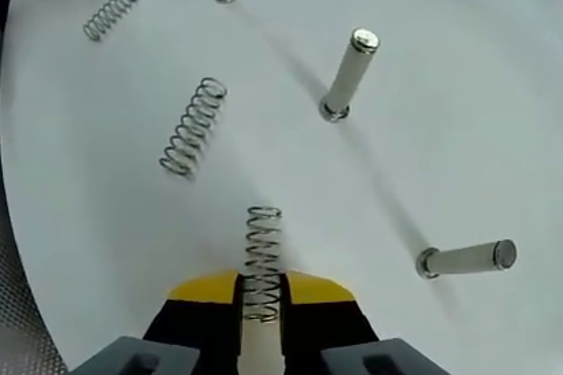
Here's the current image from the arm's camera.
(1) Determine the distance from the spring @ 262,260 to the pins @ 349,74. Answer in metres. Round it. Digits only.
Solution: 0.09
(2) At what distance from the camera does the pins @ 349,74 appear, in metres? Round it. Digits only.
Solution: 0.12
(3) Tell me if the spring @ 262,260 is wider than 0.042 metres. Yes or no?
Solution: No
